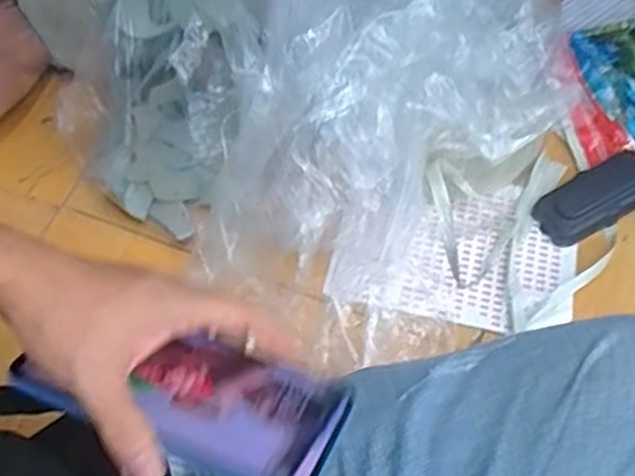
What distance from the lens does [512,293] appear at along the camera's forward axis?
0.608 meters

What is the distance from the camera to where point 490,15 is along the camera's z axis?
607 millimetres

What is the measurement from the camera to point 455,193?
647 mm

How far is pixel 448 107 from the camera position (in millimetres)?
525

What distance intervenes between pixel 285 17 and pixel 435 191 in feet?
0.669

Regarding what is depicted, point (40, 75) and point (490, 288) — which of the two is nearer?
point (490, 288)

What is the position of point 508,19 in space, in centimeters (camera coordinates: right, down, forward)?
(16.2, -18.5, 59.1)

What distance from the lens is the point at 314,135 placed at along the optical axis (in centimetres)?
54.3

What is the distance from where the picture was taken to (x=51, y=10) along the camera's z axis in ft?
2.177

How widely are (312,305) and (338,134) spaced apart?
0.153 m

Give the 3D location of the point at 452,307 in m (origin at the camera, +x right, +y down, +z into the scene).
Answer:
(0.116, 0.059, 0.605)

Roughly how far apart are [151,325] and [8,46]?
41.8 centimetres

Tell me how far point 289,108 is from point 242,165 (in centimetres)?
6.5

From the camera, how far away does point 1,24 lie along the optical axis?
25.36 inches

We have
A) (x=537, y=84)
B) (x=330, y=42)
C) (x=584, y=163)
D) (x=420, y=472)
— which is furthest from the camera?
(x=584, y=163)

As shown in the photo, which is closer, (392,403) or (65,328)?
(65,328)

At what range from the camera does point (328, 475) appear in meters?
0.398

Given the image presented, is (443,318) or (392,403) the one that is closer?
(392,403)

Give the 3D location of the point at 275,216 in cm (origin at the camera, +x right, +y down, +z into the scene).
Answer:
(-3.5, -1.8, 58.9)

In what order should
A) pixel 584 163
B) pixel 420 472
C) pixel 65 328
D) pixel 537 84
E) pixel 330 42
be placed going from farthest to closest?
pixel 584 163 → pixel 537 84 → pixel 330 42 → pixel 420 472 → pixel 65 328

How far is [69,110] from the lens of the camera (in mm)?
638

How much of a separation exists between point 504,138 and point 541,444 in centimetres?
29.7

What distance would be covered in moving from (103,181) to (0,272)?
0.345 metres
